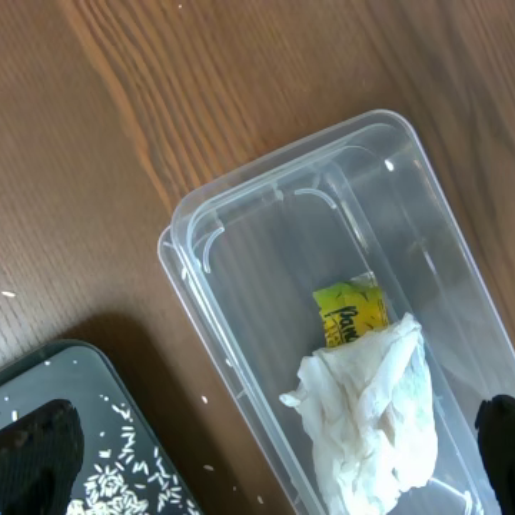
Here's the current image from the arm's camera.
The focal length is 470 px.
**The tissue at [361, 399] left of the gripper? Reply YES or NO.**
NO

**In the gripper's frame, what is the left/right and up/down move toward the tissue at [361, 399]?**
56 mm right, 140 mm down

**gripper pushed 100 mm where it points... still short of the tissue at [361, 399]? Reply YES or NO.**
YES

